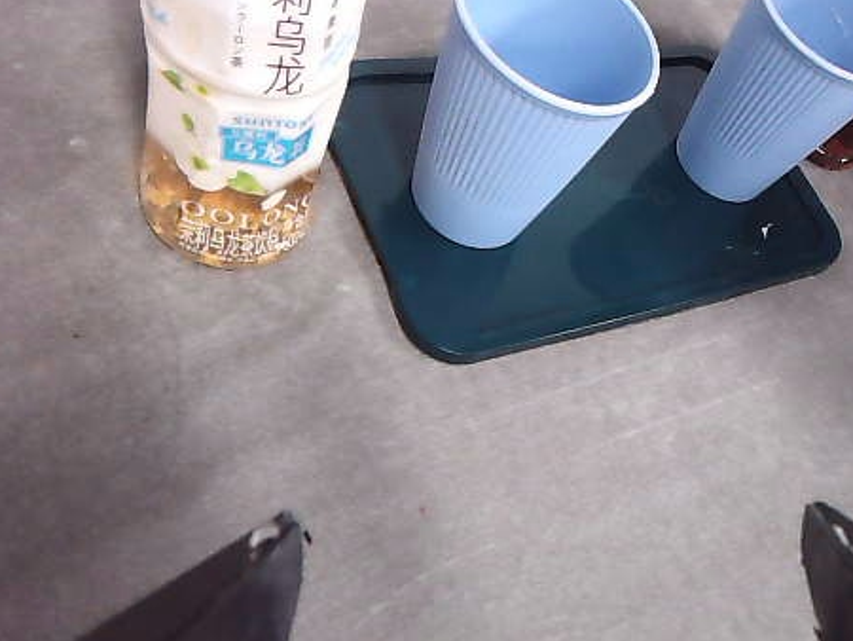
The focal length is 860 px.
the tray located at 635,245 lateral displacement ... right by 4.0 centimeters
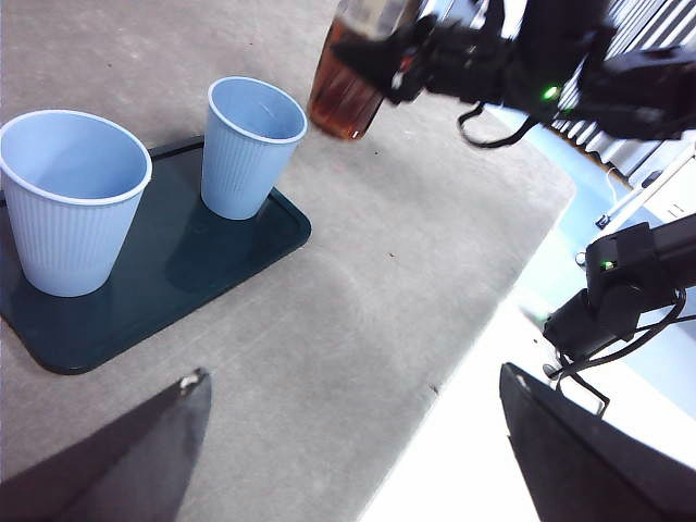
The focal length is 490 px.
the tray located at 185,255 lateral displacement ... left by 14.6 centimeters
